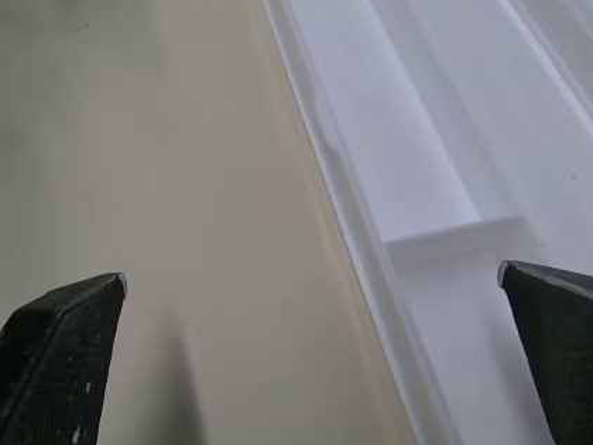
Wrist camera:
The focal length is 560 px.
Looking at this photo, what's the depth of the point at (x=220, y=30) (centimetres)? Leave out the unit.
18.8
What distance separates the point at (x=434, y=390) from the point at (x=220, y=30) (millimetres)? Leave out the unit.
132
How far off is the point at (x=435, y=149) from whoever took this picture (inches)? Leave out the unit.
6.6
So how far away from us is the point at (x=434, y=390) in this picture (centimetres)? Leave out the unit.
13.0
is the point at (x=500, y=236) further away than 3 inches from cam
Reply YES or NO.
YES
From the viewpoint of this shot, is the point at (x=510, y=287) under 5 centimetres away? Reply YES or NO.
NO
